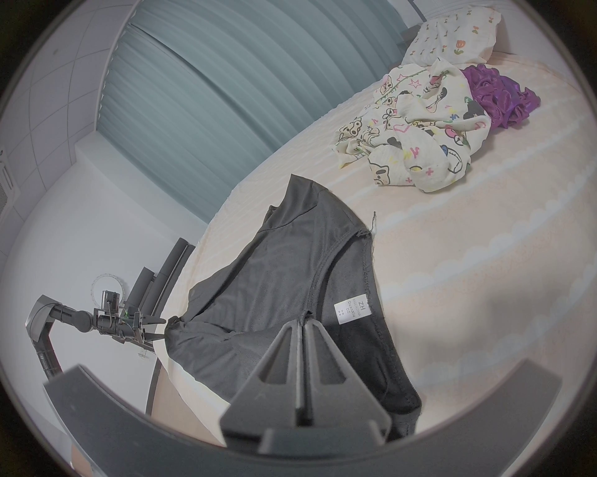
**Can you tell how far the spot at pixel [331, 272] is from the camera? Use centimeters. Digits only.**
18.0

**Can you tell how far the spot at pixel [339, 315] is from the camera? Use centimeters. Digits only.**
14.0

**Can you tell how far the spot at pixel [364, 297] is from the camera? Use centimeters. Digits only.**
13.9

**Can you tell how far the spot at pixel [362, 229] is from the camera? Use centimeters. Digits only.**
17.7

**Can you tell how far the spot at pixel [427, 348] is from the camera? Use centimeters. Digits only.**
8.5

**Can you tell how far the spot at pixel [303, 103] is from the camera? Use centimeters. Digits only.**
109.2

